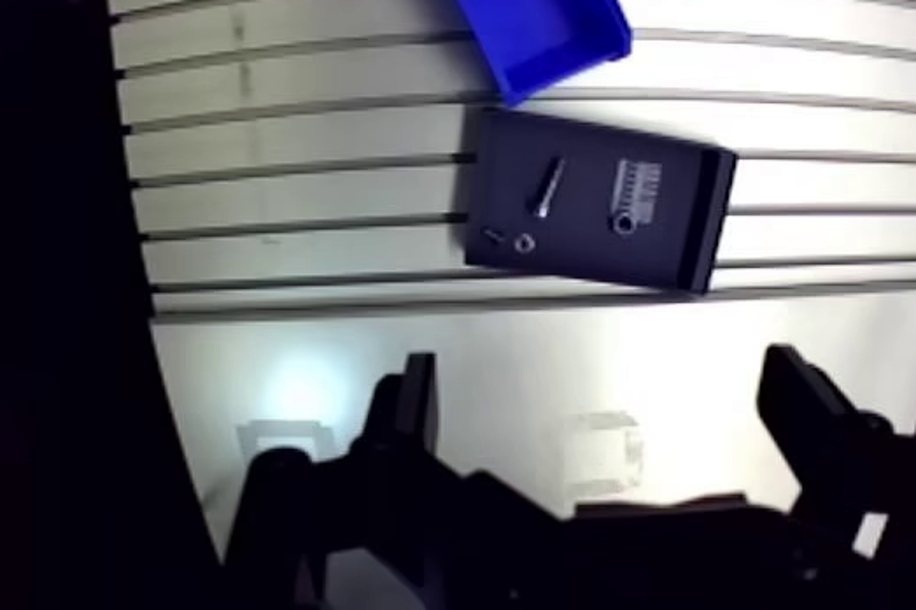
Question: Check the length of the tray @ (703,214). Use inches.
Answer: 8.3

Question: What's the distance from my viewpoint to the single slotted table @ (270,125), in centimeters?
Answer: 52.6

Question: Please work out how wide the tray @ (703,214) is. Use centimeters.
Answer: 13.1

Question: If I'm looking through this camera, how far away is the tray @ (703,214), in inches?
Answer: 21.1

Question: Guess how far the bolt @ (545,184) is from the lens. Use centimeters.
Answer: 53.8

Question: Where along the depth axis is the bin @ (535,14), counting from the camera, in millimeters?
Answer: 498

